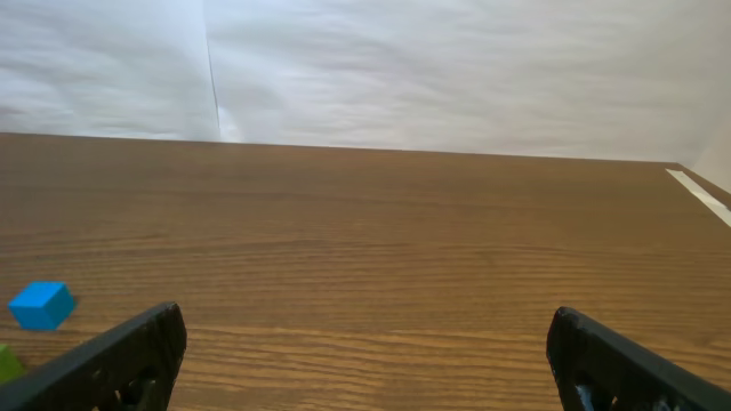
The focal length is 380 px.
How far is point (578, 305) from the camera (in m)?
0.35
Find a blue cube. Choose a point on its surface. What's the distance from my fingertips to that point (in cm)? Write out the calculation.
Where the fingertips would meet: at (365, 324), depth ≈ 9.9 cm
Blue cube: at (42, 305), depth ≈ 28.8 cm
Ahead = object depth - fingertip depth = 28.8 - 9.9 = 18.9 cm
Right of the fingertips ≈ -25.0 cm
Down from the fingertips ≈ 4.4 cm
Distance = √(ahead² + right² + down²) = √(18.9² + (-25.0)² + 4.4²) = 31.6 cm
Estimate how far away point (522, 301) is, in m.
0.35
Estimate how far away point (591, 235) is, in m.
0.46
